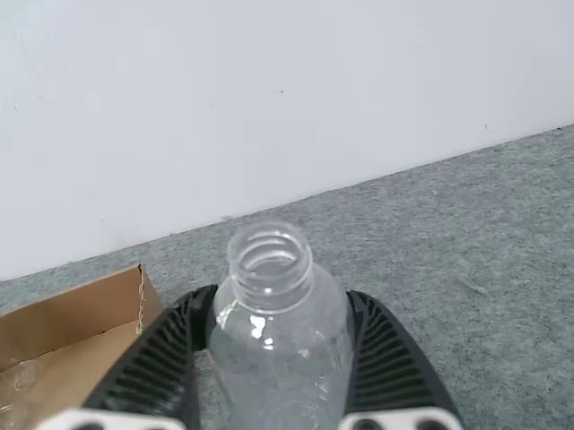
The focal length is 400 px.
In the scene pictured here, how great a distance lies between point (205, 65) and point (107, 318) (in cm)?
25.9

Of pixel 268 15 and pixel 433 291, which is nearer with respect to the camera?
pixel 433 291

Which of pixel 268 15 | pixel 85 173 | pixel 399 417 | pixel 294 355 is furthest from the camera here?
pixel 85 173

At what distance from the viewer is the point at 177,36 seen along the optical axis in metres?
0.395

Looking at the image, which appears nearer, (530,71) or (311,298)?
(311,298)

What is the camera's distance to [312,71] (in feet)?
1.404

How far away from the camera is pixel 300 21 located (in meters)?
0.402

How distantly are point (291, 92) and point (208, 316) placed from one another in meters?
0.359

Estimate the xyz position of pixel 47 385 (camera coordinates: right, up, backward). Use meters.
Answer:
(-0.196, -0.135, -0.320)

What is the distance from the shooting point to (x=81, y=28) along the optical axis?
0.380 m

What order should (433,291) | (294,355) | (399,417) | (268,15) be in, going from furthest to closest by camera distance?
(268,15) → (433,291) → (294,355) → (399,417)

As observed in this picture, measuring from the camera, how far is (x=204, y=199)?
1.579 ft

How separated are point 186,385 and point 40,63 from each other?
1.366ft

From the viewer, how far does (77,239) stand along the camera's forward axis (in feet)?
1.578

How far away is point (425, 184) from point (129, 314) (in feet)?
1.100

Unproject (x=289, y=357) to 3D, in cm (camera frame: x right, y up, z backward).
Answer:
(-0.2, -3.9, -10.9)

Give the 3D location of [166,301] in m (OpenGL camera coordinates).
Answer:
(-0.122, -0.082, -0.384)

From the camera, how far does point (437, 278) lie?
329mm

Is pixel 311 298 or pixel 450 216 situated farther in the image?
pixel 450 216

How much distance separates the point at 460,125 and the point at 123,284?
406mm

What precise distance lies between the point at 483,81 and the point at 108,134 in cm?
41.9

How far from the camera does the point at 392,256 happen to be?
364 mm

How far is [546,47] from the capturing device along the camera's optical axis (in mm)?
450
